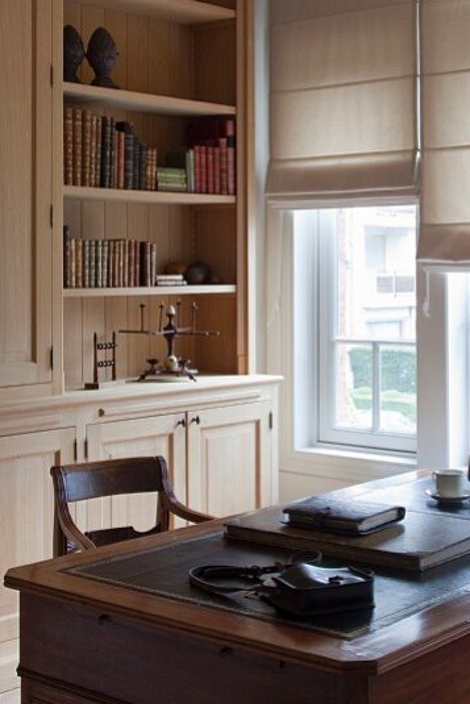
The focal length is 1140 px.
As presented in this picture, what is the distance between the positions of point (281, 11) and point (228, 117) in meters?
0.55

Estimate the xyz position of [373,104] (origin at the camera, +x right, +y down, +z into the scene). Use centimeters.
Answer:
(56, -101, 458)

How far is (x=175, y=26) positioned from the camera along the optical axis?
4889mm

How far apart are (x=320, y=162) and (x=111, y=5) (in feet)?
3.53

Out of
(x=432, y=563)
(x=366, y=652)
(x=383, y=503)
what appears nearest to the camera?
(x=366, y=652)

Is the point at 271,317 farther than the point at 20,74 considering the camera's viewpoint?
Yes

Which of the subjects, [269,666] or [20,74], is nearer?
[269,666]

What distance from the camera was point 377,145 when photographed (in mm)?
4567

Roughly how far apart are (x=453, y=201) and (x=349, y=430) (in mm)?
1231

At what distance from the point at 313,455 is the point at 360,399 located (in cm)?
32

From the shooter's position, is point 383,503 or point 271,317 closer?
point 383,503

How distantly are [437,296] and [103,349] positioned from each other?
4.42ft

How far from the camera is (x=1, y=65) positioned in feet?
12.5

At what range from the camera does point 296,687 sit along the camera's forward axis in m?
1.96

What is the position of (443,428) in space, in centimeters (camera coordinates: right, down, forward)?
(83, 30, 453)

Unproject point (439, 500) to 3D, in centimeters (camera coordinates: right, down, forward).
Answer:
(51, 37, 288)

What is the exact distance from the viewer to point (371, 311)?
491cm

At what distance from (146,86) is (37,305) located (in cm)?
128

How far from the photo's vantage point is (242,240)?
4.83 m

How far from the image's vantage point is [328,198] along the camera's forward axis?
474cm

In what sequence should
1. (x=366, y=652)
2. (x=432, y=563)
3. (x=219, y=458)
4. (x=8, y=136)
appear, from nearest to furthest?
(x=366, y=652) → (x=432, y=563) → (x=8, y=136) → (x=219, y=458)

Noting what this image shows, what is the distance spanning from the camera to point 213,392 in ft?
14.8

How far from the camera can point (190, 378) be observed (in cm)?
458
